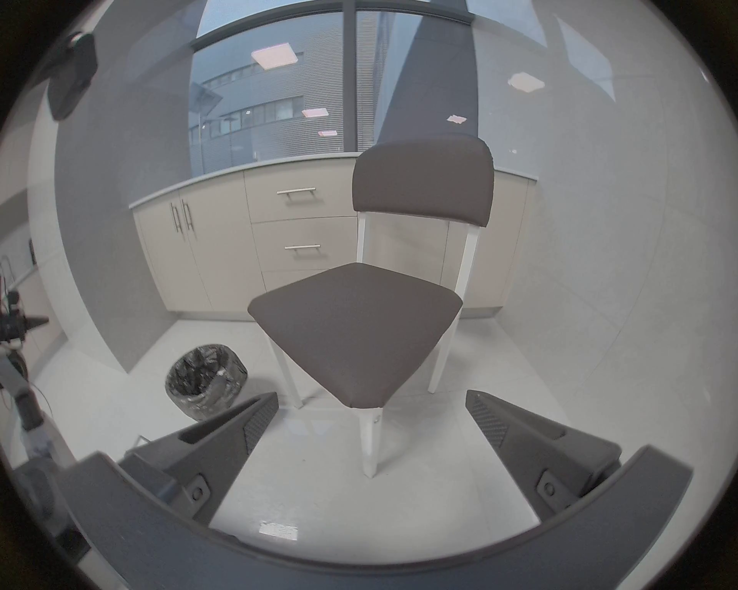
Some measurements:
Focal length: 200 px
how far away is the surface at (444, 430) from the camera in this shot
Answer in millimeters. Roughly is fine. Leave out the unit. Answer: 554
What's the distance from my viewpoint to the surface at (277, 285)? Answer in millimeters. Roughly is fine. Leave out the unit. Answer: 888
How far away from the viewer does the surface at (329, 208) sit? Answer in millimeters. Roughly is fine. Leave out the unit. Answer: 724
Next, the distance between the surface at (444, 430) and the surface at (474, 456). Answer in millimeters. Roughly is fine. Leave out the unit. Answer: 131
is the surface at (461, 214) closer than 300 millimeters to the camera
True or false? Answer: False.
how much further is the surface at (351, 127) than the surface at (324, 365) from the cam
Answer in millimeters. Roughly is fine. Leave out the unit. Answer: 641
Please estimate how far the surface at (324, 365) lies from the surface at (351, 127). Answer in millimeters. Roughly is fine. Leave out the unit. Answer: 1209
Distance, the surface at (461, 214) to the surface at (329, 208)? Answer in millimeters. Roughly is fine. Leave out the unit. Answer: 509
